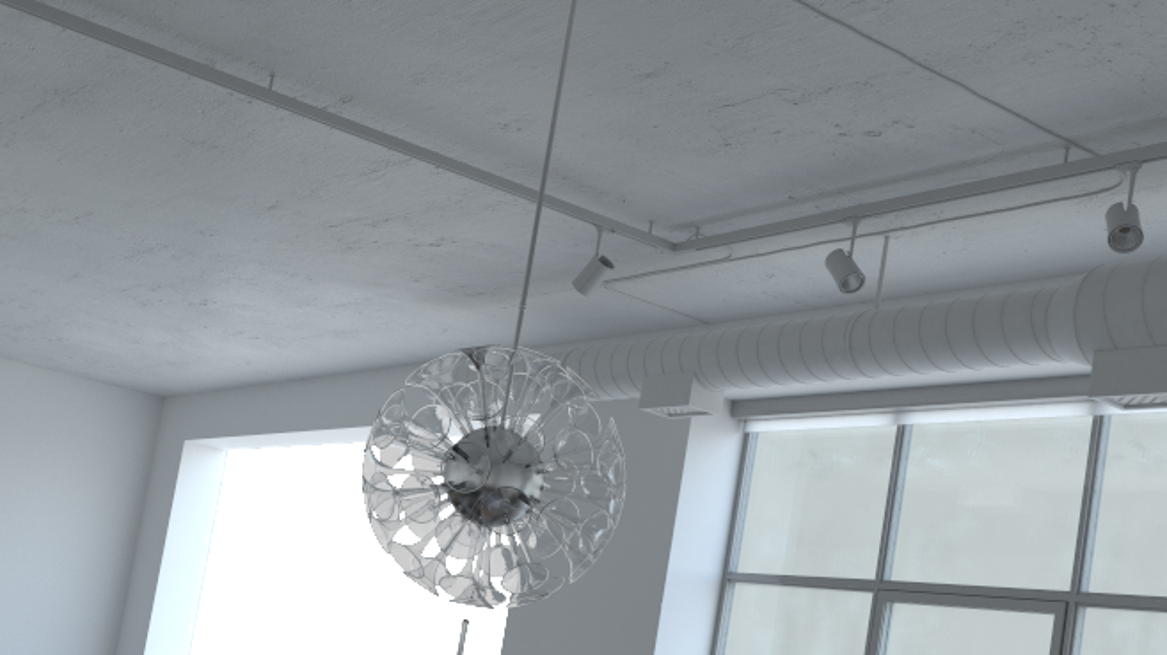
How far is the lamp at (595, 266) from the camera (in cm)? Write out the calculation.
Opposite edges: (603, 229), (574, 288)
Real span ~ 23.1 cm
Span in the image = sqrt((603 - 574)**2 + (288 - 229)**2) = 66 px
Focal length ~ 1580 px
Distance from the camera = focal length * real span / span in the image = 1580 * 23.1 / 66 = 553.0 cm
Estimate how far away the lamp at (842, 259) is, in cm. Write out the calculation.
Opposite edges: (853, 222), (860, 288)
Real span ~ 20.7 cm
Span in the image = sqrt((860 - 853)**2 + (288 - 222)**2) = 66 px
Distance from the camera = focal length * real span / span in the image = 1580 * 20.7 / 66 = 495.5 cm
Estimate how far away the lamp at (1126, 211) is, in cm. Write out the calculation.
Opposite edges: (1130, 167), (1132, 251)
Real span ~ 22.0 cm
Span in the image = sqrt((1132 - 1130)**2 + (251 - 167)**2) = 84 px
Distance from the camera = focal length * real span / span in the image = 1580 * 22.0 / 84 = 413.8 cm
